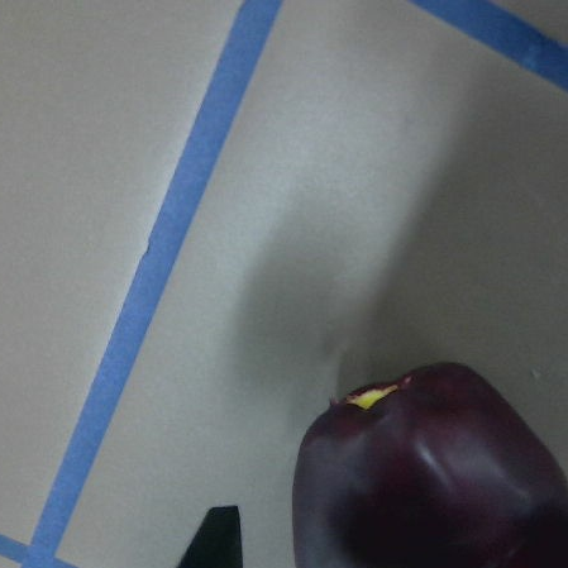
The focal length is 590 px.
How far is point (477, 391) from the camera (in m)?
0.172
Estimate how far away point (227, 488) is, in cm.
20.7
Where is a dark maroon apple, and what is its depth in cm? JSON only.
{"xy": [433, 502], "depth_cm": 15.5}
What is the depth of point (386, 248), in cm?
17.6
